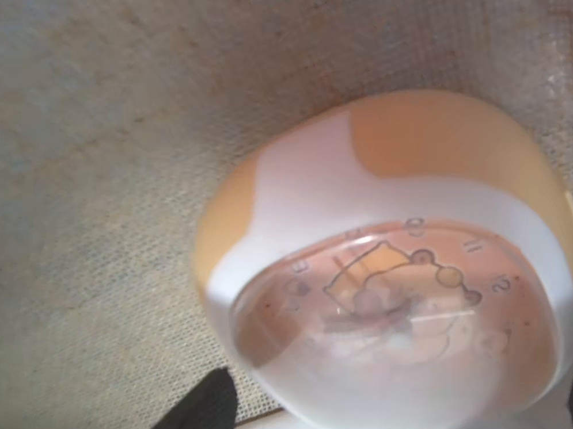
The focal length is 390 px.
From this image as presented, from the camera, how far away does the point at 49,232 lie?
14.7 cm

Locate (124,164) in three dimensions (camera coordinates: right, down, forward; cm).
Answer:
(-4.6, -1.5, 13.2)

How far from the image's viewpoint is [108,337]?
16.5cm

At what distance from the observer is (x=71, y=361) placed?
173 millimetres

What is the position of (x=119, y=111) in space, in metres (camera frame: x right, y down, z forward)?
(-0.045, -0.028, 0.124)

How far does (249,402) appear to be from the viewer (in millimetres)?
170

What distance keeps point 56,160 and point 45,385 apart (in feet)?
0.295

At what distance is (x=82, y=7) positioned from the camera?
4.38 inches

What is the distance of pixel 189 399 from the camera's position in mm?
93

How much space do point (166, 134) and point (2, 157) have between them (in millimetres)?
47

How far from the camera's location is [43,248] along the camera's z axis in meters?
0.150

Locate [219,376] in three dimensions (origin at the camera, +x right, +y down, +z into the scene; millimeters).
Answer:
(-14, 35, 102)

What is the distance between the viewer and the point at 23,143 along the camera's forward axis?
13.4 cm

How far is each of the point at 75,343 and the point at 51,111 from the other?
0.267 feet

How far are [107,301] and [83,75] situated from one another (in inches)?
2.90

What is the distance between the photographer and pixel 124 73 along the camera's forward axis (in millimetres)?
119
